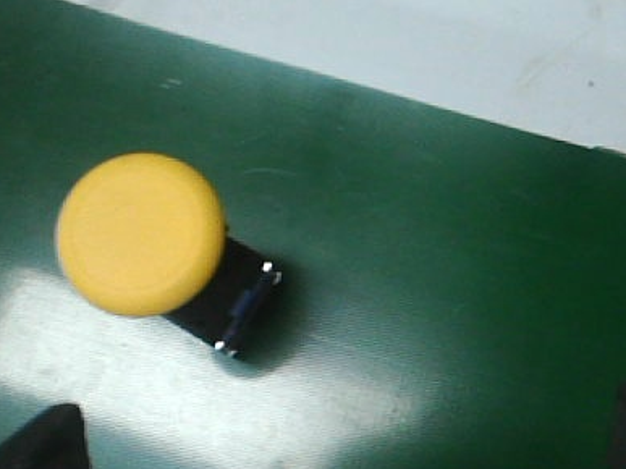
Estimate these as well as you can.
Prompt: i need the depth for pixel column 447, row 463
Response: 9.0 inches

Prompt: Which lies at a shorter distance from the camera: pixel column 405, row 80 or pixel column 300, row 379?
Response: pixel column 300, row 379

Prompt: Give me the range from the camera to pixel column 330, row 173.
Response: 10.1 inches

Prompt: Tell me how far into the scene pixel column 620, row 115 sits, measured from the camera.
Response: 12.8 inches

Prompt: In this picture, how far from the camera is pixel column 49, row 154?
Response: 10.5 inches

